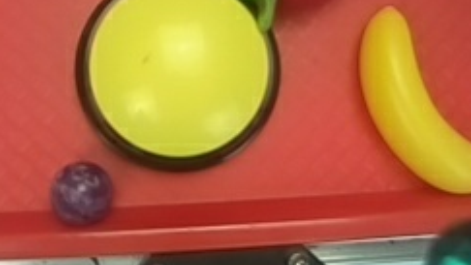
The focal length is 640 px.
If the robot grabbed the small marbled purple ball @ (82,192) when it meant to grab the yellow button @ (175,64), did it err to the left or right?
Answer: left
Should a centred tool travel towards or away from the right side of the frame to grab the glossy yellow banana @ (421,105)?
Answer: towards
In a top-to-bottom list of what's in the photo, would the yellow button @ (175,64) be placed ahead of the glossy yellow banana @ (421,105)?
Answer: yes
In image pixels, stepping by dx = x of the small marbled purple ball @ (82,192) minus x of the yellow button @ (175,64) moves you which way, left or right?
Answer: left
